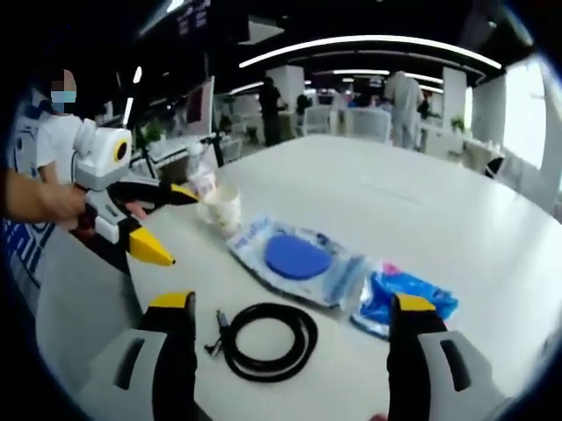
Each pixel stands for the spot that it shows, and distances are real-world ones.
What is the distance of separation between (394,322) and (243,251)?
0.858 feet

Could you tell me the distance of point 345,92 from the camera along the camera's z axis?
9.922 feet

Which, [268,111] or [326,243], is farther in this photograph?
[268,111]

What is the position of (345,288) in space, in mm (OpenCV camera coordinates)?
(68, 92, 209)

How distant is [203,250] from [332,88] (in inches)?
151.65

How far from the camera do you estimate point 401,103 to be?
181.4 cm

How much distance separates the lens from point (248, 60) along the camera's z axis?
12.287ft

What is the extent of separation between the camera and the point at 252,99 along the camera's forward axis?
4034mm

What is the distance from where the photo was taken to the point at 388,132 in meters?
1.848

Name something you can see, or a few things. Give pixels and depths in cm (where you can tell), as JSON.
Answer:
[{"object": "cup", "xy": [222, 207], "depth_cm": 30.4}, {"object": "cable", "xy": [265, 338]}]

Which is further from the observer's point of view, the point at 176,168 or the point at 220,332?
the point at 176,168

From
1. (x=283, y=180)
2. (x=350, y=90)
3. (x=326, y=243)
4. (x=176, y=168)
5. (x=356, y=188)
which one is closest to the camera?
(x=326, y=243)

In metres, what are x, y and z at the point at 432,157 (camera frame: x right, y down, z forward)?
(0.737, -0.292, 0.722)

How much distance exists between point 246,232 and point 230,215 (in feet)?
0.139

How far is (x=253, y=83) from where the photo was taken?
13.872 ft

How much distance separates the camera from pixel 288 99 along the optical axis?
419.8cm

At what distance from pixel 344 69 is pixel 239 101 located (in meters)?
3.045

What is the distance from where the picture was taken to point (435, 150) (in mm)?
2120
